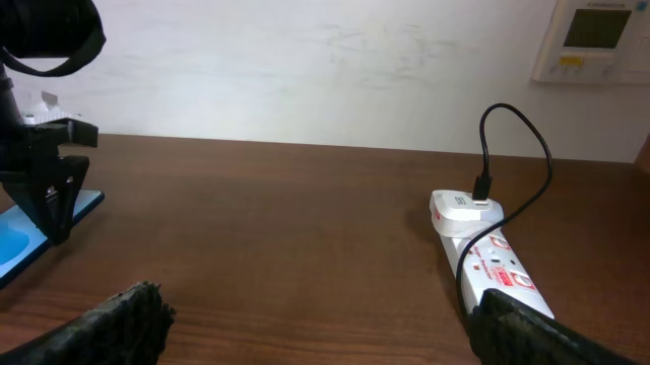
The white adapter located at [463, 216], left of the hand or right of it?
right
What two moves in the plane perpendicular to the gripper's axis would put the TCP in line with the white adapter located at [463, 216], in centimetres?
14.7 centimetres to the right, 10.5 centimetres down
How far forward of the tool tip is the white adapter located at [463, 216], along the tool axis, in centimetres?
22.7 centimetres
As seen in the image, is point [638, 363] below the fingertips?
yes
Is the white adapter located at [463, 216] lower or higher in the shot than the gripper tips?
higher
